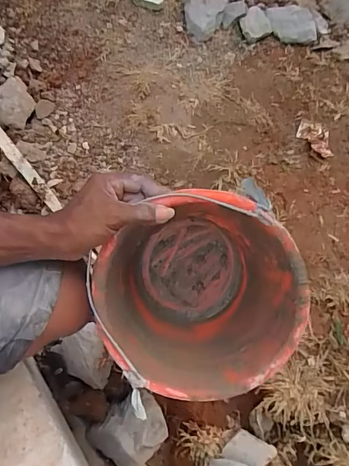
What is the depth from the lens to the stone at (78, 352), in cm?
76.0
